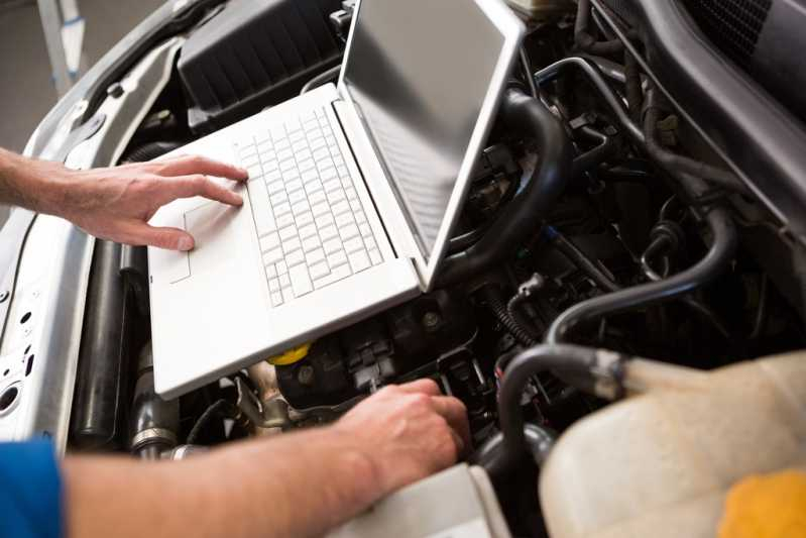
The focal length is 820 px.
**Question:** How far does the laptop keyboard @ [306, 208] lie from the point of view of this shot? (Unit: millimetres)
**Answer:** 843 millimetres

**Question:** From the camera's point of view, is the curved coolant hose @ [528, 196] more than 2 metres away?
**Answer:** no

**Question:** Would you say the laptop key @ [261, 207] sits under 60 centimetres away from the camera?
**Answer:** no

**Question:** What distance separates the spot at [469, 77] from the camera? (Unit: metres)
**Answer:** 0.67 metres

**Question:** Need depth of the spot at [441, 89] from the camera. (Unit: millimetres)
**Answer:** 709 millimetres

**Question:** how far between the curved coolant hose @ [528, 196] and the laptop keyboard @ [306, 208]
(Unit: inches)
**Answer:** 10 inches

